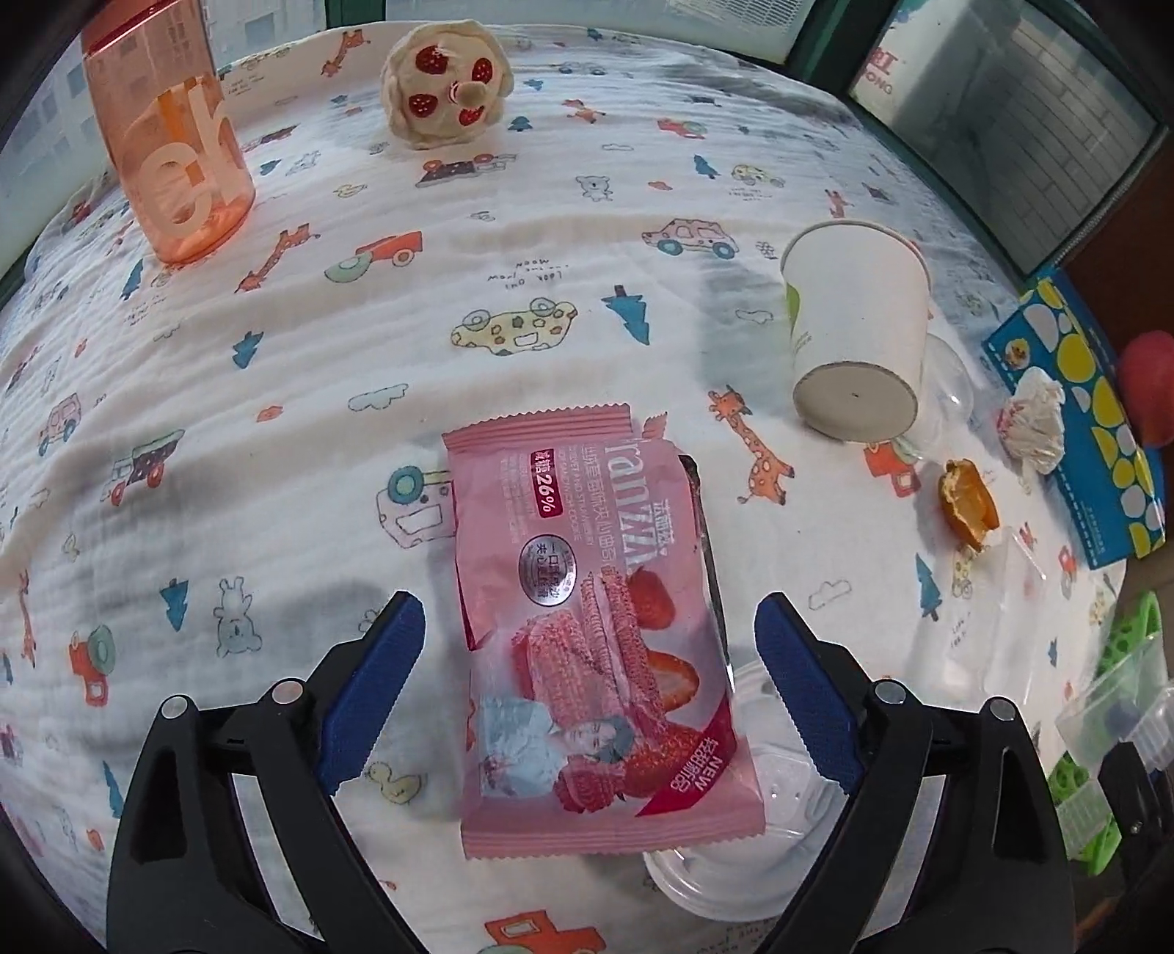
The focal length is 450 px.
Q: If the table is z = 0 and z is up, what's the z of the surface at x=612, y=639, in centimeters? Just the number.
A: 2.2
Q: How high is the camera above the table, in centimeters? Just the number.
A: 13.9
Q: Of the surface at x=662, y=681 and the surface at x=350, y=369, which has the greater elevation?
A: surface at x=662, y=681
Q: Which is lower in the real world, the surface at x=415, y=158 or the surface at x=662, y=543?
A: surface at x=415, y=158
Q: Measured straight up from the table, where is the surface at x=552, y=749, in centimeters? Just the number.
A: 2.3
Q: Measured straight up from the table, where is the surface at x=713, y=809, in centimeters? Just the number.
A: 3.4
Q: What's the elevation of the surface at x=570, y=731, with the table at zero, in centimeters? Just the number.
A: 2.2
